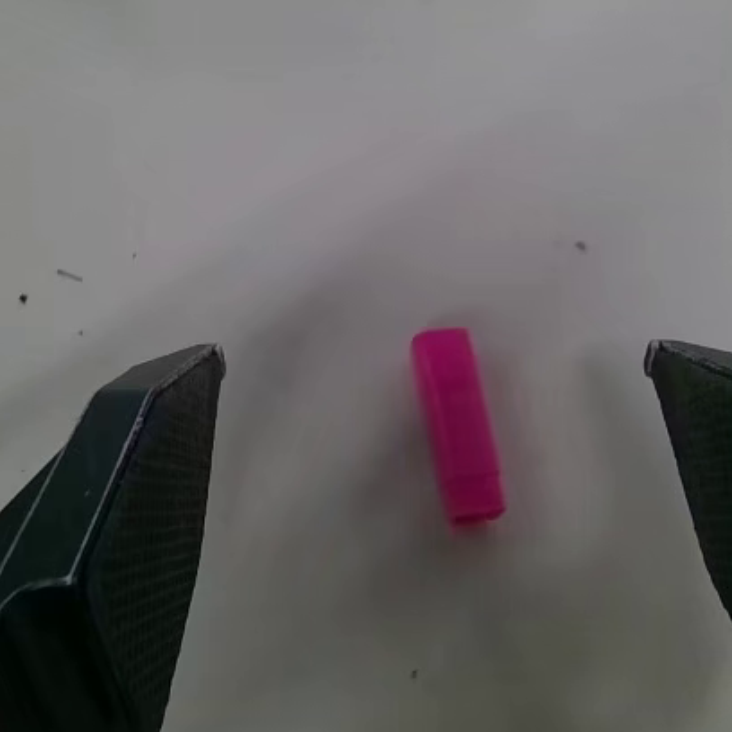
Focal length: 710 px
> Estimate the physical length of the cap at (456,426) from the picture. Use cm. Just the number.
3.4
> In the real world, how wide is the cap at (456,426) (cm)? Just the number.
1.1
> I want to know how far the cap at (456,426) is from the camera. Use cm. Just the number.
11.7
